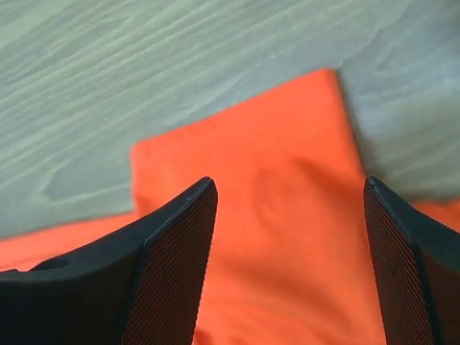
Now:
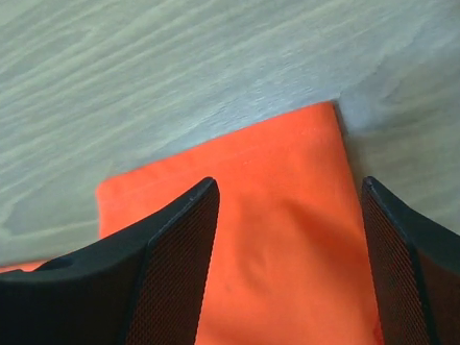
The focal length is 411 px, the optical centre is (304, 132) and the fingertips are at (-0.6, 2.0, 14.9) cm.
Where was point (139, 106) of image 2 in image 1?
[168, 81]
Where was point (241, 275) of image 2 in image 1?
[256, 219]
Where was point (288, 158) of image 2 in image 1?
[297, 120]
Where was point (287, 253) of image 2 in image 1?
[296, 200]
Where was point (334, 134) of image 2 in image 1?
[336, 98]
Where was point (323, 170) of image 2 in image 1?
[327, 129]
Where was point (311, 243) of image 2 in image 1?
[317, 190]
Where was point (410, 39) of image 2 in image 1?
[400, 14]
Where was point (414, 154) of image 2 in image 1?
[405, 112]
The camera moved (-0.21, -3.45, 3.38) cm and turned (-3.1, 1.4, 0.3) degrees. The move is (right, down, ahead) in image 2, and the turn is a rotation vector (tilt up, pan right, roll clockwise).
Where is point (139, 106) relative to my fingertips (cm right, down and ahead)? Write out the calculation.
Match in image 1: (168, 81)
Lens distortion: small
Without the rotation = (168, 81) rotated by (3.1, -1.4, -0.3) degrees = (155, 58)
Disparity in y = 58 - 106 = -48 px
Pixels from centre = 58 - 132 = -74 px
Depth = (focal length * move down - pixels from centre * move ahead) / disparity = (411 * (-3.45) - (-74) * 3.38) / (-48) = (-1417.95 - (-250.12)) / (-48) = -1167.83 / (-48) = 24.3 cm
Right of the camera = (x - centre x) * depth / focal length = (139 - 304) * 24.3 / 411 = -9.8 cm
Down from the camera = (y - centre y) * depth / focal length = (106 - 132) * 24.3 / 411 = -1.5 cm
Offset = (right, down, depth) - fingertips = (-9.8, -1.5, 24.3) - (-0.6, 2.0, 14.9) = (-9.2, -3.5, 9.4) cm
Is that point where the fingertips would close? no
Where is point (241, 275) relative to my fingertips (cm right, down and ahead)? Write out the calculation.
Match in image 1: (256, 219)
Lens distortion: small
Without the rotation = (256, 219) rotated by (3.1, -1.4, -0.3) degrees = (247, 197)
Disparity in y = 197 - 275 = -78 px
Pixels from centre = 197 - 132 = 65 px
Depth = (focal length * move down - pixels from centre * move ahead) / disparity = (411 * (-3.45) - 65 * 3.38) / (-78) = (-1417.95 - 219.7) / (-78) = -1637.65 / (-78) = 21.0 cm
Right of the camera = (x - centre x) * depth / focal length = (241 - 304) * 21.0 / 411 = -3.2 cm
Down from the camera = (y - centre y) * depth / focal length = (275 - 132) * 21.0 / 411 = 7.3 cm
Offset = (right, down, depth) - fingertips = (-3.2, 7.3, 21.0) - (-0.6, 2.0, 14.9) = (-2.6, 5.3, 6.1) cm
Is that point where the fingertips would close? no
